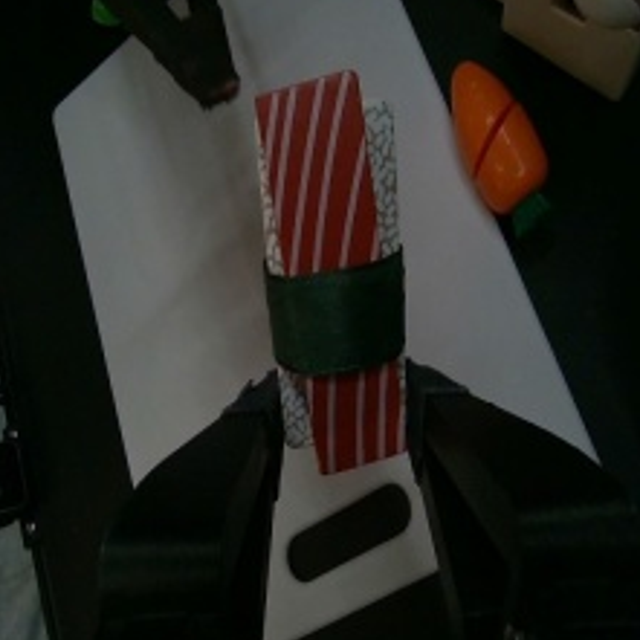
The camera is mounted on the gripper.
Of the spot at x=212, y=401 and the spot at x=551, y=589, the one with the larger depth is the spot at x=212, y=401.
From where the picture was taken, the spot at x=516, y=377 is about 26.4 cm away.
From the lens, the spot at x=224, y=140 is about 35.4 cm away.
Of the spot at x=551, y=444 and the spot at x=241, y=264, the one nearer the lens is the spot at x=551, y=444.
